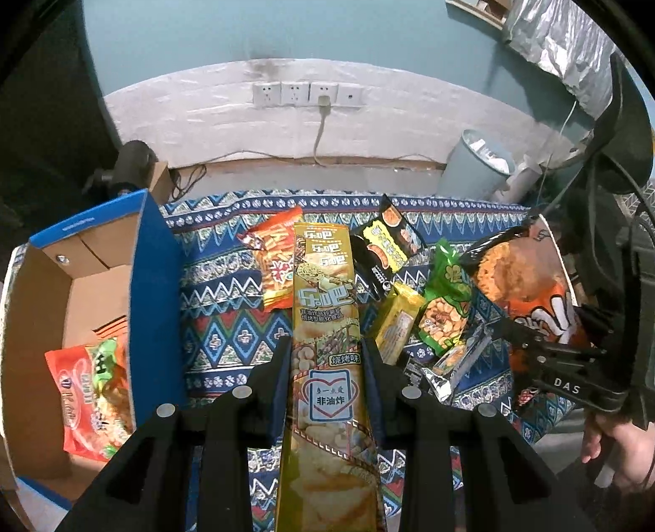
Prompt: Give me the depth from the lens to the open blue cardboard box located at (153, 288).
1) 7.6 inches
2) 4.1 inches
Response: 1

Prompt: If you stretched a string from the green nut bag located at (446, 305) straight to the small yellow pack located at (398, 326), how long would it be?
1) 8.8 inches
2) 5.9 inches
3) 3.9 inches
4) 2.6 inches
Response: 4

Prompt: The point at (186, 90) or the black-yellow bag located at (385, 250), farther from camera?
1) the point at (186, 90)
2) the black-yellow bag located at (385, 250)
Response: 1

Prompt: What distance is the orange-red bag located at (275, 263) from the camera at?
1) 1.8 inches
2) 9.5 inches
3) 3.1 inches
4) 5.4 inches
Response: 2

